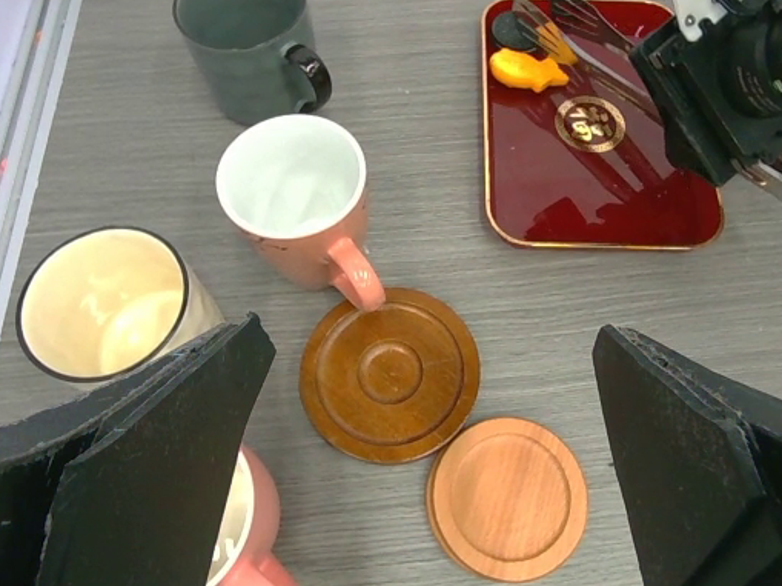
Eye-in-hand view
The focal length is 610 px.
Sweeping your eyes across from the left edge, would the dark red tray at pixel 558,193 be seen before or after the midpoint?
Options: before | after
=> after
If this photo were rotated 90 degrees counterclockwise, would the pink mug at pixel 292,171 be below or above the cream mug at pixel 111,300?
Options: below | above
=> above
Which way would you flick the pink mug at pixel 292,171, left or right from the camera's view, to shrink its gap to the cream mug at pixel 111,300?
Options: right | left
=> left
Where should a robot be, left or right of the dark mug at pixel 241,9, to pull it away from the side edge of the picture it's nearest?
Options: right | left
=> right
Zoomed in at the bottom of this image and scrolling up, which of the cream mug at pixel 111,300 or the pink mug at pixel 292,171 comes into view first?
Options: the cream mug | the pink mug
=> the cream mug
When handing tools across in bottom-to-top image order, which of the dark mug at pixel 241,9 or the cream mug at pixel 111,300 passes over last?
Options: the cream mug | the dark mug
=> the dark mug
